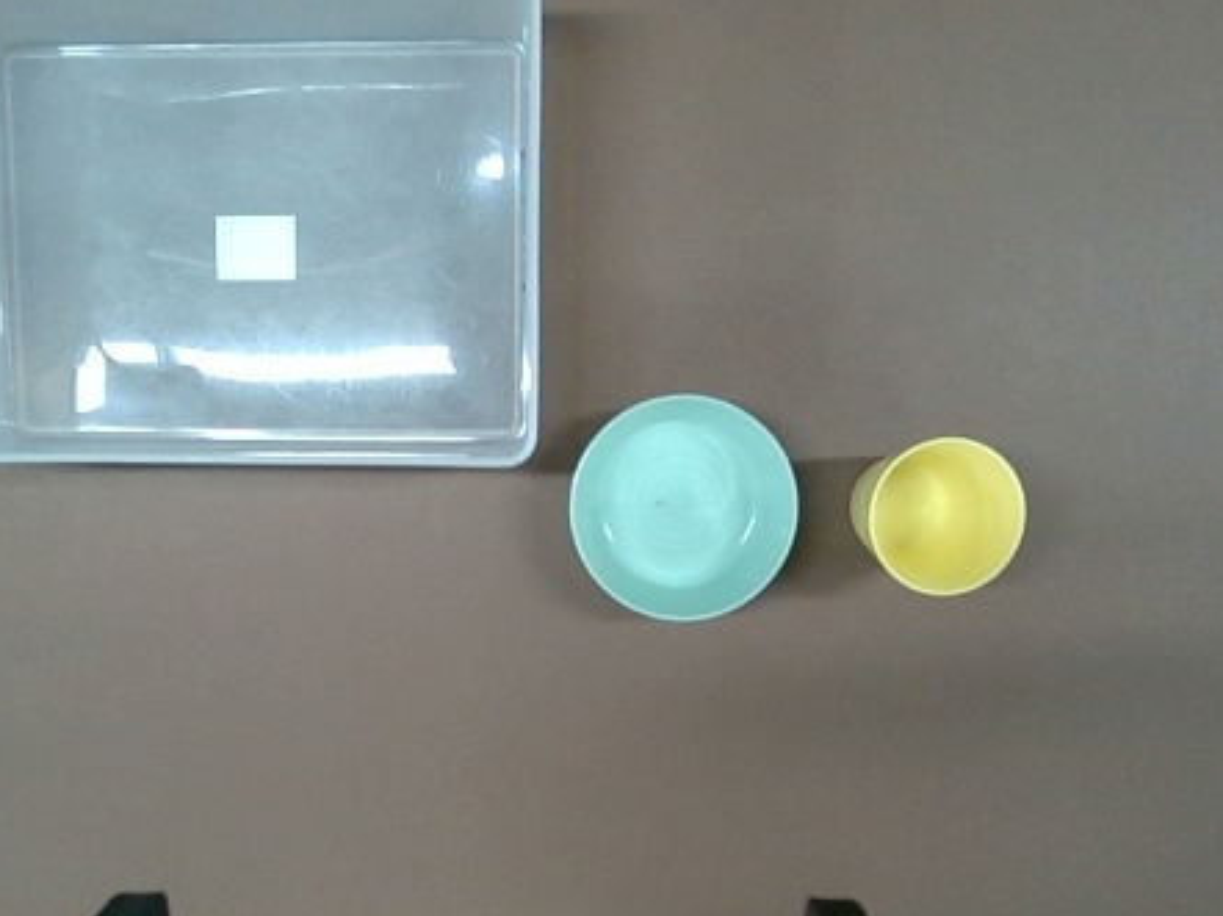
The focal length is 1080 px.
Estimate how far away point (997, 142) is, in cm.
58.3
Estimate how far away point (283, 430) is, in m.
0.614
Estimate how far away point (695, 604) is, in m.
0.595
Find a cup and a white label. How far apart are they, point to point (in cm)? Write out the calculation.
Cup: at (942, 505), depth ≈ 58.5 cm
White label: at (253, 242), depth ≈ 60.1 cm
Offset in the image plane ≈ 40.9 cm
Depth offset = 60.1 - 58.5 = 1.6 cm
Distance = √(offset in the image plane² + depth offset²) = √(40.9² + 1.6²) = 40.9 cm
